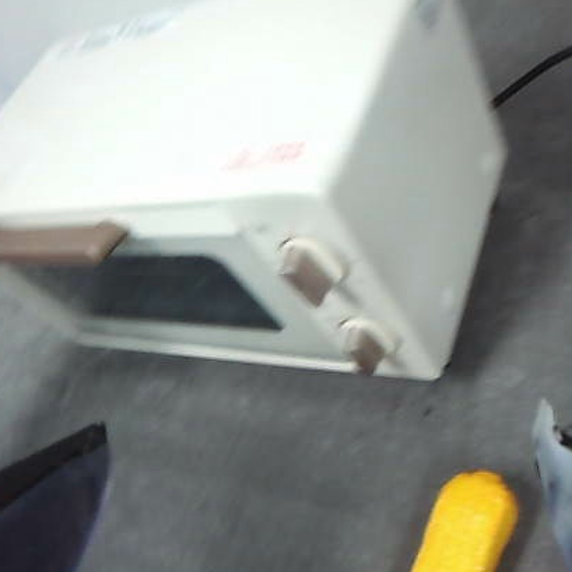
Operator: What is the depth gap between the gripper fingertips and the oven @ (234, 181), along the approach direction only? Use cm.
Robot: 20.7cm
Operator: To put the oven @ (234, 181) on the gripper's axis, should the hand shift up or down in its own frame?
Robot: up
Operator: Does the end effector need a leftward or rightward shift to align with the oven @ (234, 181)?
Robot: left
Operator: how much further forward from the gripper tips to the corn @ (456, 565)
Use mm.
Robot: 154mm
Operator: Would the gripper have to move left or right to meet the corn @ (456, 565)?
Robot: right
